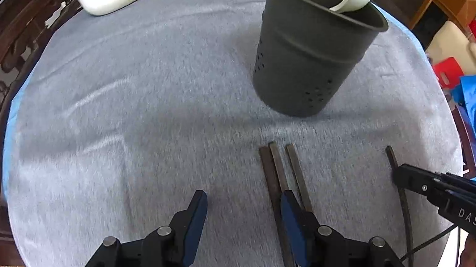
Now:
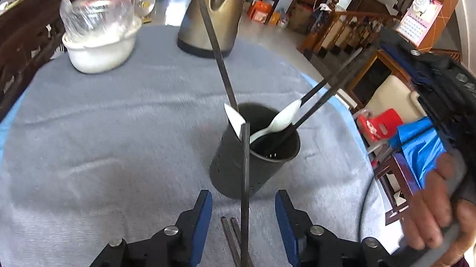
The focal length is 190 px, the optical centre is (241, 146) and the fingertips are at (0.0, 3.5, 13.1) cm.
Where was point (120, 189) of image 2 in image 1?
[124, 112]
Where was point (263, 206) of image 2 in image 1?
[333, 128]
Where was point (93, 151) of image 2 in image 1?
[101, 77]
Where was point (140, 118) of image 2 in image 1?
[161, 32]
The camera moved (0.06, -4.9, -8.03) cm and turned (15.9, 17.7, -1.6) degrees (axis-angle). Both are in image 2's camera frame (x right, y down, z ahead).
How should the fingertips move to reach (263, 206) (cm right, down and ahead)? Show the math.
In image 1: (333, 128)
Lens distortion: too large to triangulate
Depth by eye ≈ 24.9 cm
Right of the camera ≈ 2.9 cm
Down from the camera ≈ 8.1 cm
From the fingertips = (right, down, depth) - fingertips = (2.9, 8.1, 24.9) - (0.0, 3.5, 13.1) = (2.9, 4.6, 11.8) cm
If I closed now, would that point be between the fingertips? no
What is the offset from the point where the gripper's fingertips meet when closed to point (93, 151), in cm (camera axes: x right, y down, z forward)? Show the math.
In image 1: (101, 77)
Lens distortion: large, but it has little effect on this depth
With the camera's turn undone = (101, 77) rotated by (-15.9, -17.7, 1.6) degrees = (0, 114)
Shift in x = 0 - 93 = -93 px
Pixels from centre = 0 - 241 = -241 px
Depth = (focal length * move right - pixels from centre * move ahead) / shift = (190 * 0.06 - (-241) * (-8.03)) / (-93) = (11.4 - 1935.23) / (-93) = -1923.83 / (-93) = 20.7 cm
Right of the camera ≈ -20.9 cm
Down from the camera ≈ 0.6 cm
From the fingertips = (right, down, depth) - fingertips = (-20.9, 0.6, 20.7) - (0.0, 3.5, 13.1) = (-20.9, -2.9, 7.6) cm
If I closed now, would that point be between the fingertips? no
